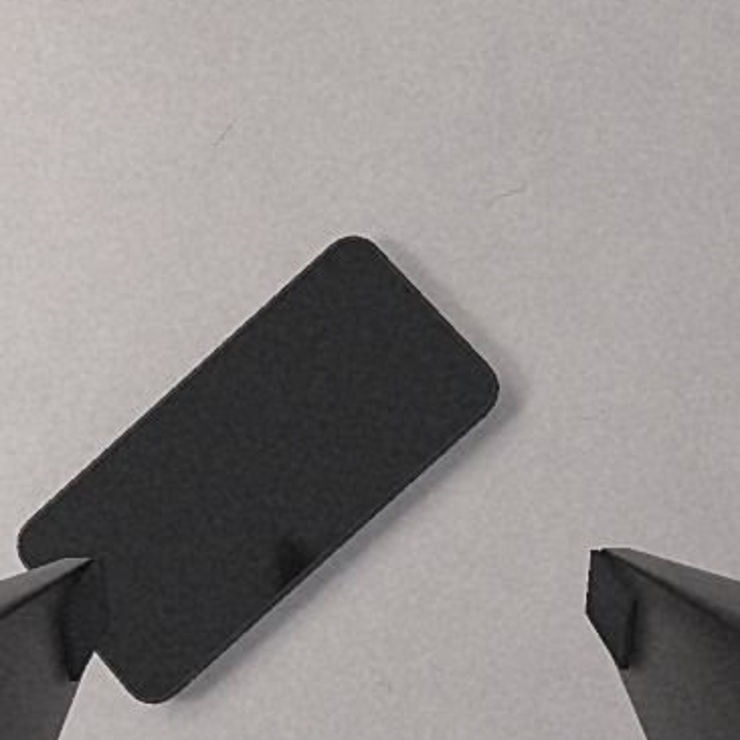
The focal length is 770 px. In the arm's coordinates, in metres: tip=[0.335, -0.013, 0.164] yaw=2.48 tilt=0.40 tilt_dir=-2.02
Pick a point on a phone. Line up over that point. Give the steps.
Phone: at (263, 464)
Spot straight below the gripper: (377, 558)
Offset right in the picture ≈ -0.033 m
Offset up in the picture ≈ 0.030 m
Picture right, in the arm's axes = (cos(yaw), sin(yaw)) = (cos(2.48), sin(2.48)) = (-0.789, 0.614)
Picture up, in the arm's axes = (-sin(yaw), cos(yaw)) = (-0.614, -0.789)
Move = offset right × picture right + offset up × picture up = -0.033 × (-0.789, 0.614) + 0.030 × (-0.614, -0.789) = (0.008, -0.044) m
Goal = tip + move = (0.335, -0.013) + (0.008, -0.044) = (0.343, -0.057) m
Distance to move = √(0.008² + (-0.044)²) = 0.045 m
Lined up before moving (within 0.02 m)? 0.045 ≥ 0.02, so no
